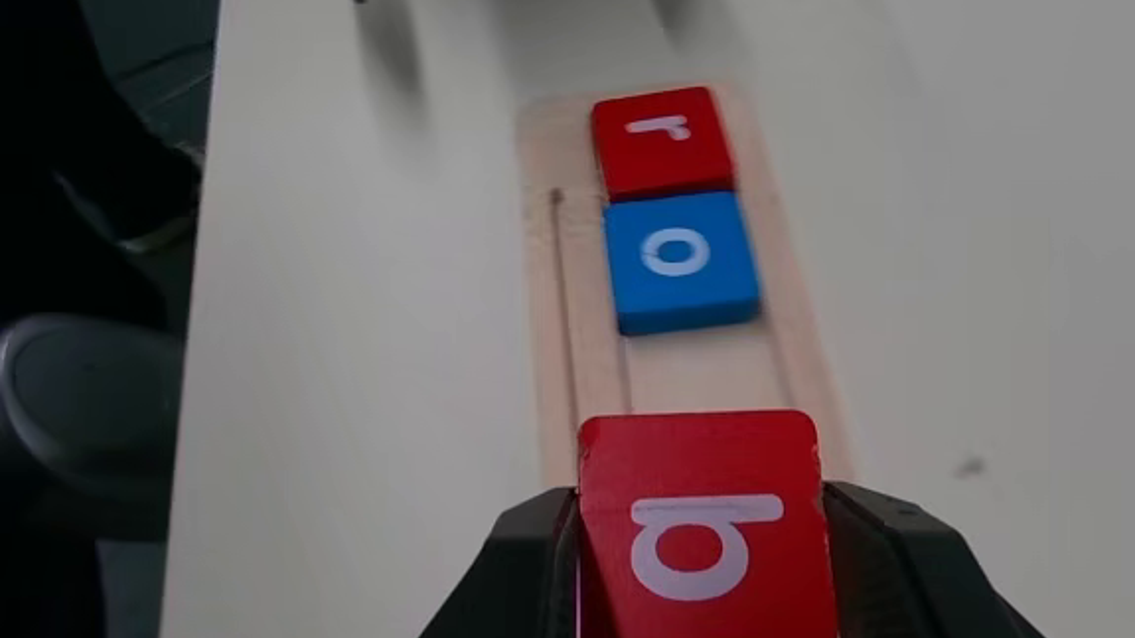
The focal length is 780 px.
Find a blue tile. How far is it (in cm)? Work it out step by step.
Position in the image: (681, 265)
Endpoints: (609, 271), (750, 254)
Size in pixels = sqrt((750 - 609)^2 + (271 - 254)^2) = 142 px
Real size: about 2.8 cm
Depth = focal length * real size / size in pixels = 780 * 2.8 / 142 = 15.4 cm
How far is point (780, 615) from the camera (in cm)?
9.2
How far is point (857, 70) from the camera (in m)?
0.188
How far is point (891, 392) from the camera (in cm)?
15.1
